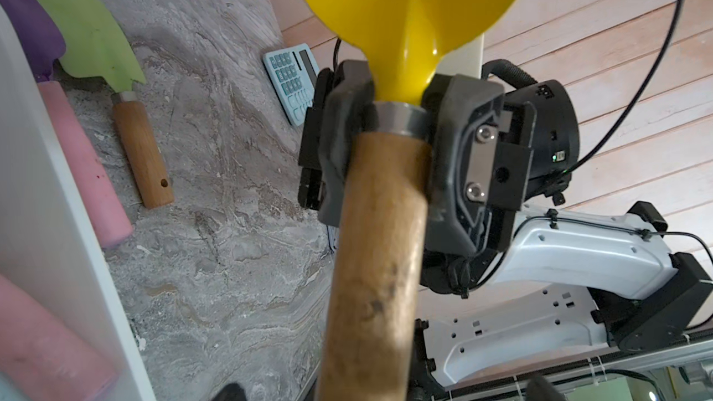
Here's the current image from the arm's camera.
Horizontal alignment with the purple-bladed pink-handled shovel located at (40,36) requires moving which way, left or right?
Left.
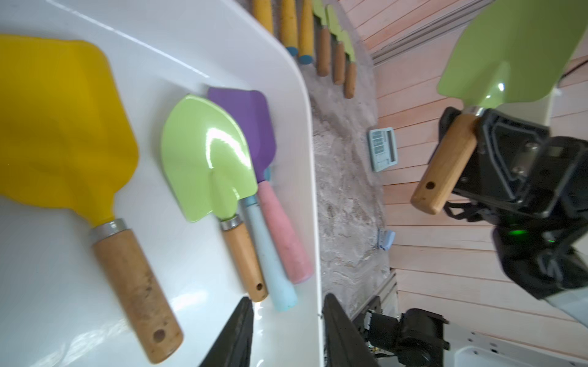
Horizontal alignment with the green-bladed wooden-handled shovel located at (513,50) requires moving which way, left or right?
Right.
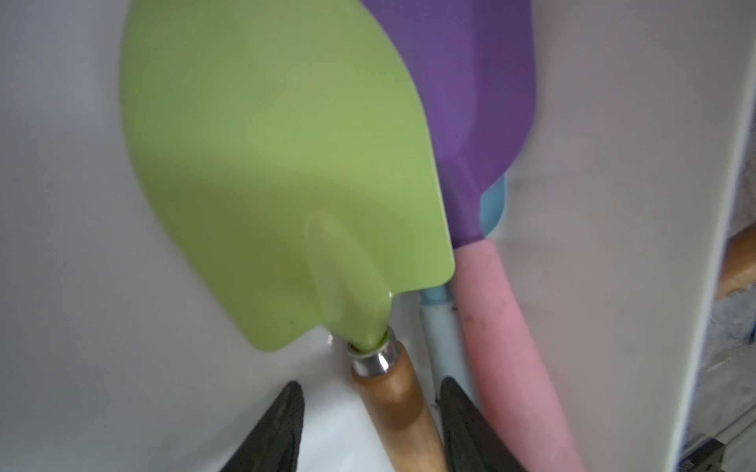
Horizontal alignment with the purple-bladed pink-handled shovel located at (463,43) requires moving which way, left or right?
Right.
